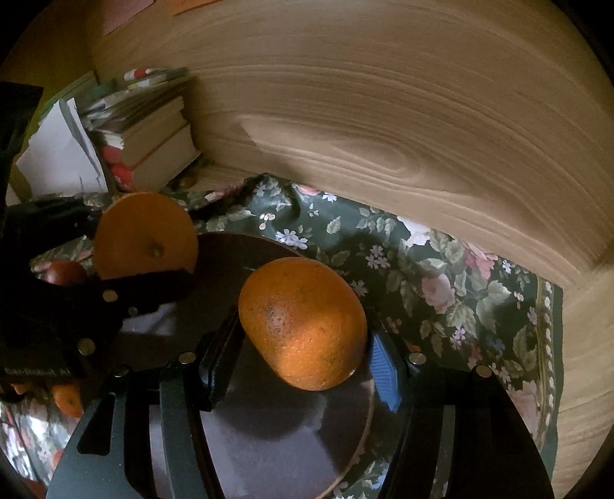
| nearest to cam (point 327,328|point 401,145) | Point 327,328. |
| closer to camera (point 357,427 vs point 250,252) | Point 357,427. |
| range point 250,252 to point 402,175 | 14.6 centimetres. |
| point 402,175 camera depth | 19.0 centimetres. |
